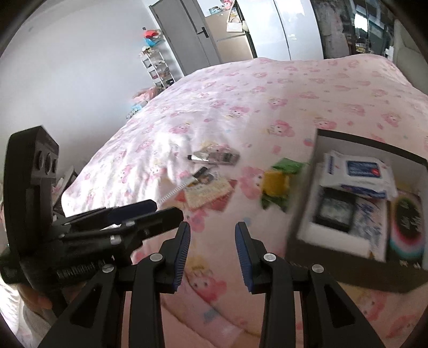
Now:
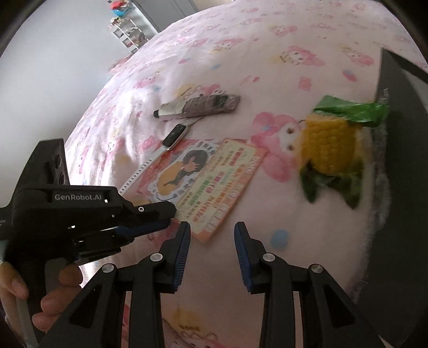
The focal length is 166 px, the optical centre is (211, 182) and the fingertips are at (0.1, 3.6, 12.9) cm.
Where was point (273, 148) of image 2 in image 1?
[249, 184]
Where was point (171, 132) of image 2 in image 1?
[199, 171]
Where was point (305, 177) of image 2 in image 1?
[263, 198]
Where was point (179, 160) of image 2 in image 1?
[201, 186]
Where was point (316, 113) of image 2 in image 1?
[270, 168]
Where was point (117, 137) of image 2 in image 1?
[160, 165]
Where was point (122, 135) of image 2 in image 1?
[164, 165]
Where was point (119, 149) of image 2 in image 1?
[163, 174]
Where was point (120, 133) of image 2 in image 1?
[162, 163]
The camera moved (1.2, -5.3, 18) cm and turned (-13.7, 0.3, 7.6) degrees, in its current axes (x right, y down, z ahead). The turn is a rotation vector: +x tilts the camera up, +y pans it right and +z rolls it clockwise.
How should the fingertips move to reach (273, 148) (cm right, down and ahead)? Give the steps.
Same point in image 1: (249, 184)
Lens distortion: too large to triangulate
Depth by eye ~ 15.6 cm
Right of the camera ~ 6.2 cm
Down from the camera ~ -3.4 cm
From the fingertips = (right, down, depth) - fingertips = (6.2, -3.4, 15.6) - (0.1, 3.6, 12.9) = (6.1, -7.0, 2.7) cm
Would the fingertips close on that exact spot? no
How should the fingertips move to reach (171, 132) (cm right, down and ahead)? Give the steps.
Same point in image 1: (199, 171)
Lens distortion: too large to triangulate
Depth by eye ~ 22.1 cm
Right of the camera ~ -5.6 cm
Down from the camera ~ -7.0 cm
From the fingertips = (right, down, depth) - fingertips = (-5.6, -7.0, 22.1) - (0.1, 3.6, 12.9) = (-5.7, -10.6, 9.2) cm
Would the fingertips close on that exact spot? no
